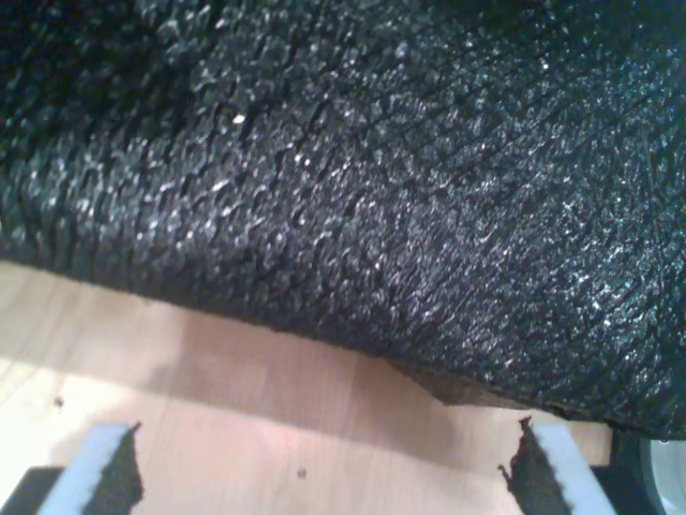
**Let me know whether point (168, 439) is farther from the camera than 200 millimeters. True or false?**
true

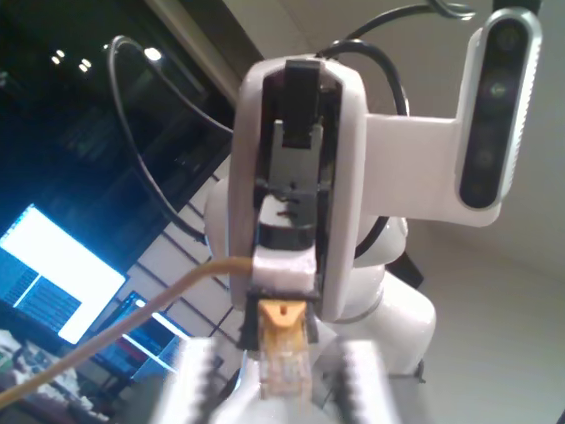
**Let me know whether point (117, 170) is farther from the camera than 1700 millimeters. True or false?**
true

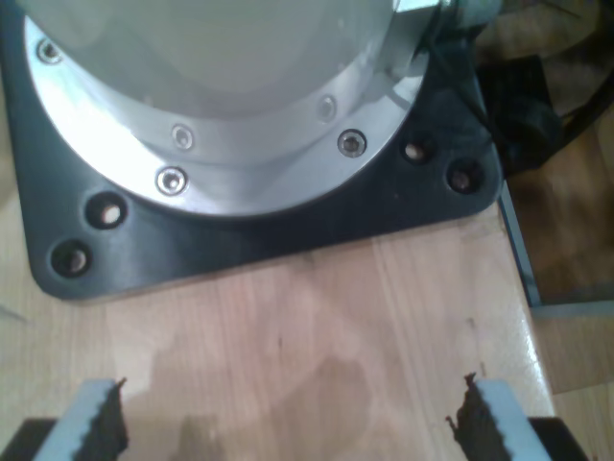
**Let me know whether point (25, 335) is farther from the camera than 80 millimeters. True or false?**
true

